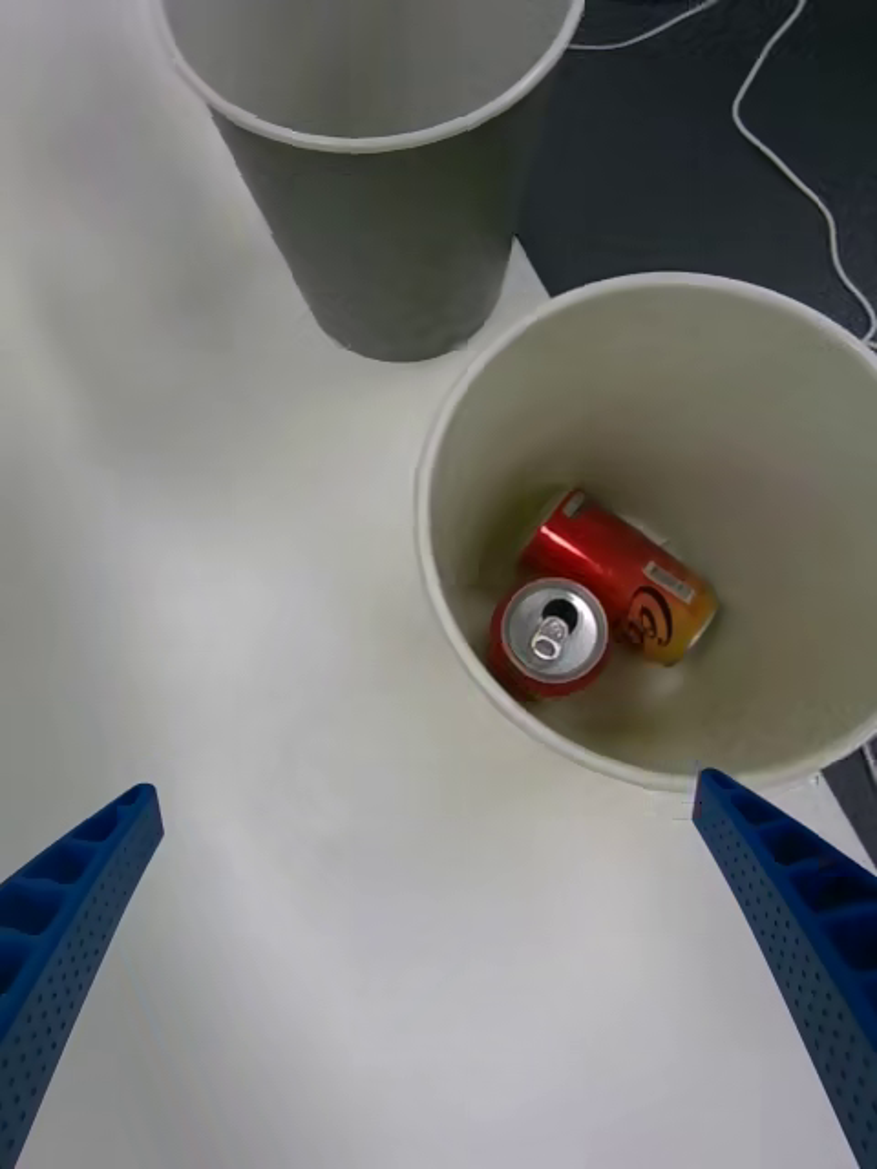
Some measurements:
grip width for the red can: 6.0 centimetres
